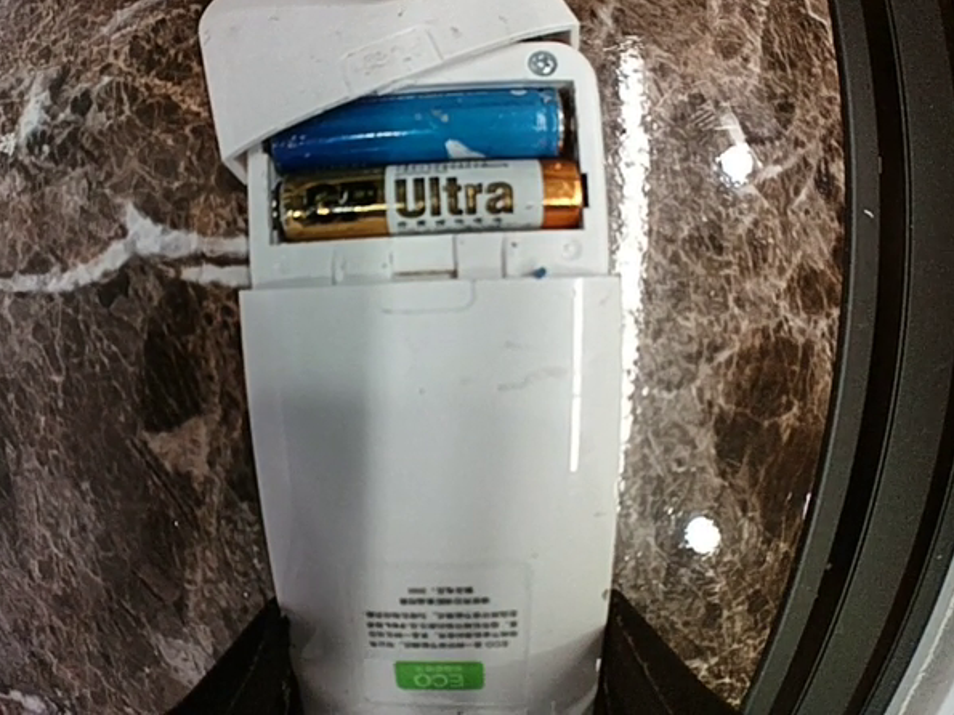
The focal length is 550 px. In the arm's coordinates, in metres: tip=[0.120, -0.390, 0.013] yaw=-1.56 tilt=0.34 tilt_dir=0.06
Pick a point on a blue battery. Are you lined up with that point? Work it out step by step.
Blue battery: at (517, 122)
Where the gripper would land: (447, 623)
Offset right in the picture ≈ 0.011 m
Offset up in the picture ≈ 0.084 m
Picture right, in the arm's axes = (cos(yaw), sin(yaw)) = (cos(-1.56), sin(-1.56)) = (0.011, -1.000)
Picture up, in the arm's axes = (-sin(yaw), cos(yaw)) = (1.000, 0.011)
Move = offset right × picture right + offset up × picture up = 0.011 × (0.011, -1.000) + 0.084 × (1.000, 0.011) = (0.084, -0.010) m
Target = tip + move = (0.120, -0.390) + (0.084, -0.010) = (0.204, -0.400) m
Distance to move = √(0.084² + (-0.010)²) = 0.085 m
Lined up (within 0.02 m)? 0.085 ≥ 0.02, so no
